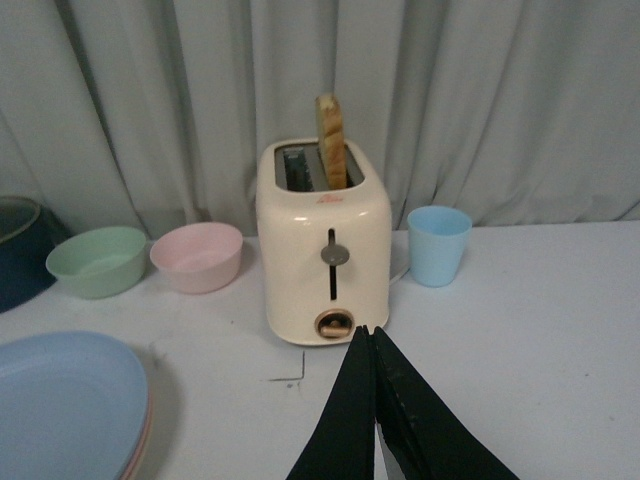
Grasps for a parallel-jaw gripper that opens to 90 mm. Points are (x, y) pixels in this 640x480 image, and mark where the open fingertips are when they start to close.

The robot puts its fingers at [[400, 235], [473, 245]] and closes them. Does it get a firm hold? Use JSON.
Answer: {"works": true}

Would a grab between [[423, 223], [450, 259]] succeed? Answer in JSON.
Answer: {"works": false, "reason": "blocked"}

